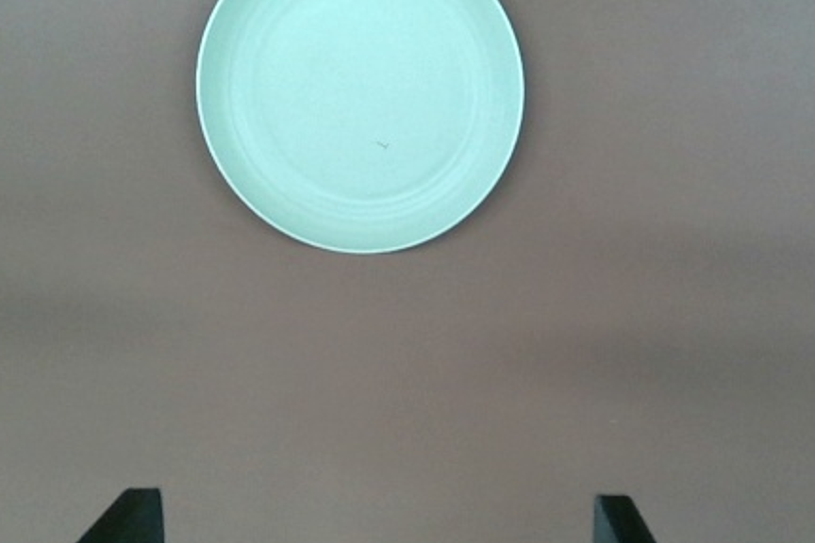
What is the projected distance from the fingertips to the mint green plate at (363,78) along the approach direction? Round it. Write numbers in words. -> Fifteen inches
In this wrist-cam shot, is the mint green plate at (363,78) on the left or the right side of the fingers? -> Left
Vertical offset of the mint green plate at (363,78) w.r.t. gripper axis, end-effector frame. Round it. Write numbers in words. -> Five inches up
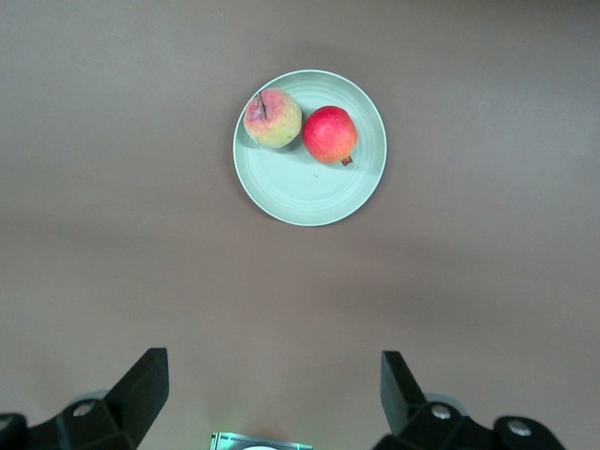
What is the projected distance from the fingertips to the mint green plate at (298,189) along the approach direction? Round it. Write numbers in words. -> Sixteen inches
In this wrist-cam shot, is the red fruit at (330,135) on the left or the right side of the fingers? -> Right
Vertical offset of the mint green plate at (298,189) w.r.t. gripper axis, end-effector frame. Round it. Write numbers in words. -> Three inches up
